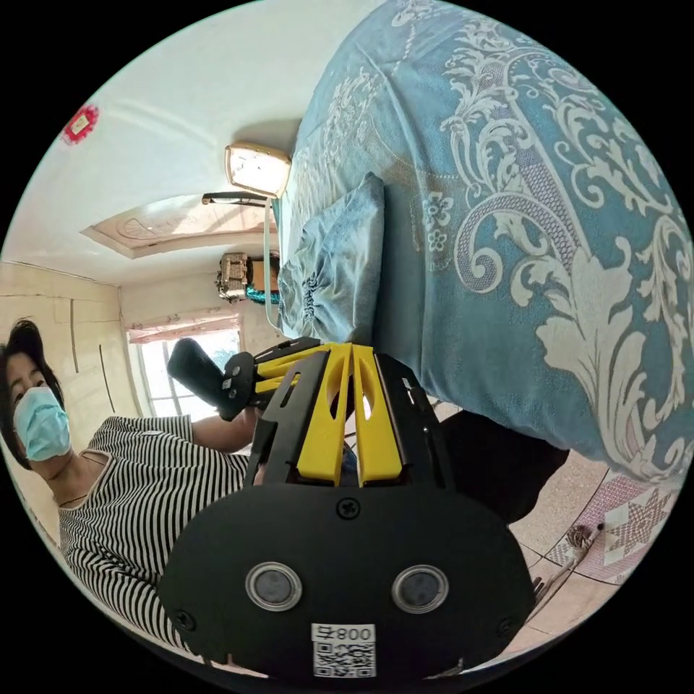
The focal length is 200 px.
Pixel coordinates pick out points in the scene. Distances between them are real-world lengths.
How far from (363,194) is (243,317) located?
12.684ft

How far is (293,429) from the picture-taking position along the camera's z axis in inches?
2.77

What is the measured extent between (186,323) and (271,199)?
10.093 ft

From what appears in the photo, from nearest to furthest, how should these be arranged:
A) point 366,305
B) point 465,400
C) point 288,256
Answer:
point 465,400 < point 366,305 < point 288,256

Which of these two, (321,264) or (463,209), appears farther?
(321,264)

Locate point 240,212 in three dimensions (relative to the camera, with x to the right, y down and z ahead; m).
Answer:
(-1.148, -1.467, 1.655)

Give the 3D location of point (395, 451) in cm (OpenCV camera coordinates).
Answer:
(1.7, 3.5, 6.6)

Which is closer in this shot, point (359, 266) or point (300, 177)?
point (359, 266)

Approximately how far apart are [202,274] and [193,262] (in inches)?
23.27

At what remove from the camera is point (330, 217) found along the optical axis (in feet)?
1.257

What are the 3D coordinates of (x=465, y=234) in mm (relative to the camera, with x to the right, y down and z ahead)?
(103, -104, 144)

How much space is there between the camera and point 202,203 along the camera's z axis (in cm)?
117.9

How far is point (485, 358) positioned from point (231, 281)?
123.19 inches

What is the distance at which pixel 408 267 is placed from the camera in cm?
21.5

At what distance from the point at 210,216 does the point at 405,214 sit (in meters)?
2.426

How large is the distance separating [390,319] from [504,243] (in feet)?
0.513

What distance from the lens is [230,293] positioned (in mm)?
2627

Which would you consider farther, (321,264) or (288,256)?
(288,256)

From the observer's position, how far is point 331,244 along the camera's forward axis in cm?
36.1

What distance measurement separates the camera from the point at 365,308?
24.6cm

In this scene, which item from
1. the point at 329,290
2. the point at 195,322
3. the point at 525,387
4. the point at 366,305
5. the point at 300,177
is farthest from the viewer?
the point at 195,322

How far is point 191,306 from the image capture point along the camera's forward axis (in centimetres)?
303.8

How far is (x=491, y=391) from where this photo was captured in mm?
136
